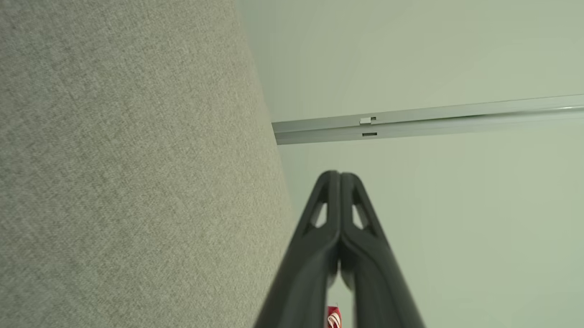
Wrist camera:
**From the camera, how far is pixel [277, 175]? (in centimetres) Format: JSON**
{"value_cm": 45.4}

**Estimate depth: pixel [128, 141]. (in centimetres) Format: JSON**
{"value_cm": 19.9}

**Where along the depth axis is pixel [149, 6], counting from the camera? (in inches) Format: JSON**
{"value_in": 8.8}

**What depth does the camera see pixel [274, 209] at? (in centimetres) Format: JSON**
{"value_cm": 42.6}

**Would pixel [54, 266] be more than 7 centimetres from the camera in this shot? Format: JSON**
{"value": true}

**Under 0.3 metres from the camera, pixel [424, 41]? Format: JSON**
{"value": false}

